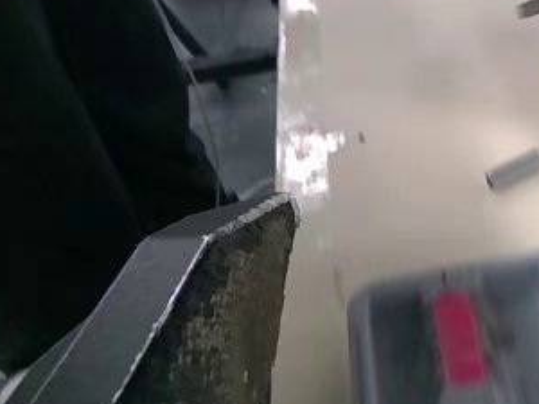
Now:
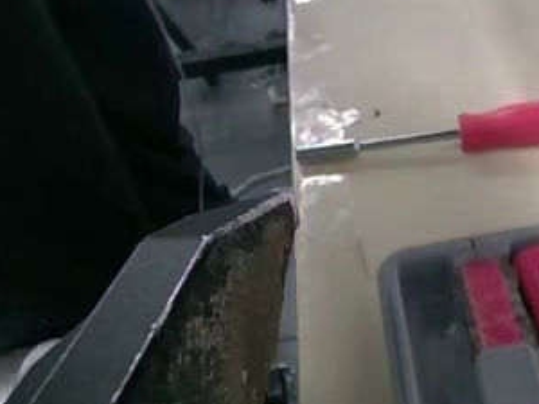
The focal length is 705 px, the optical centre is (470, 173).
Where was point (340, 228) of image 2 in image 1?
[317, 258]
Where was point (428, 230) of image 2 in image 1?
[404, 261]
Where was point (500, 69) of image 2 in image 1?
[485, 91]
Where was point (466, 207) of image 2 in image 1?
[443, 236]
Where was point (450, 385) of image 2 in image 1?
out of view
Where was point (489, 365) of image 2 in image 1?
out of view
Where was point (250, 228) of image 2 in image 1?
on the gripper
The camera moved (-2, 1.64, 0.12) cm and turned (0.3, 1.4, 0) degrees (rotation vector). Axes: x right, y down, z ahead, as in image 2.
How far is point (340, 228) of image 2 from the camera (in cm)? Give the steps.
Same point in image 1: (317, 258)
Lens distortion: small
Without the rotation = (317, 258) rotated by (-0.3, -1.4, 0) degrees = (299, 262)
Shift in x = 299 - 340 = -41 px
Pixels from centre = 299 - 470 = -171 px
Depth = (focal length · move right - pixels from centre · move ahead) / shift = (705 · (-2) - (-171) · 0.12) / (-41) = (-1410 - (-20.52)) / (-41) = -1389.48 / (-41) = 33.9 cm
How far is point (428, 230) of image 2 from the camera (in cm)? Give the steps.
Same point in image 1: (404, 261)
Lens distortion: small
Without the rotation = (404, 261) rotated by (-0.3, -1.4, 0) degrees = (387, 265)
Shift in x = 387 - 428 = -41 px
Pixels from centre = 387 - 470 = -83 px
Depth = (focal length · move right - pixels from centre · move ahead) / shift = (705 · (-2) - (-83) · 0.12) / (-41) = (-1410 - (-9.96)) / (-41) = -1400.04 / (-41) = 34.1 cm
